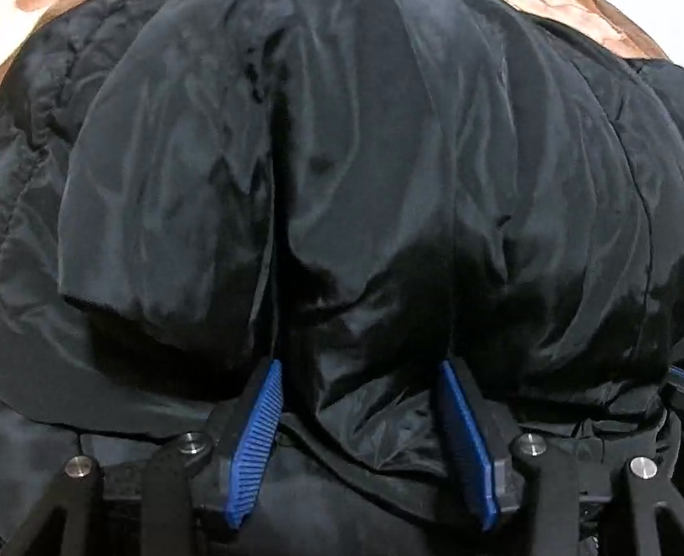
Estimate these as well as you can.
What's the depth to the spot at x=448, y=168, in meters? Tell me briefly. Measured from the camera, the spot at x=448, y=168 is 0.084 m away.
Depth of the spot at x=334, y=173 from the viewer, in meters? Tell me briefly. Measured from the camera, the spot at x=334, y=173 is 0.084 m away.
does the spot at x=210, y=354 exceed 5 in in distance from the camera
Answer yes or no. no
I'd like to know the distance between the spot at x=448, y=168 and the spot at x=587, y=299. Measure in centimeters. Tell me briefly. The Euclidean distance from the spot at x=448, y=168 to the spot at x=587, y=299 measures 5.6 cm.
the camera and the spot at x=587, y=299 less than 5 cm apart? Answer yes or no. no
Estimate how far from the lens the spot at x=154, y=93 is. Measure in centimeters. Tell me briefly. Measured from the camera, the spot at x=154, y=93 is 7.7 cm away.
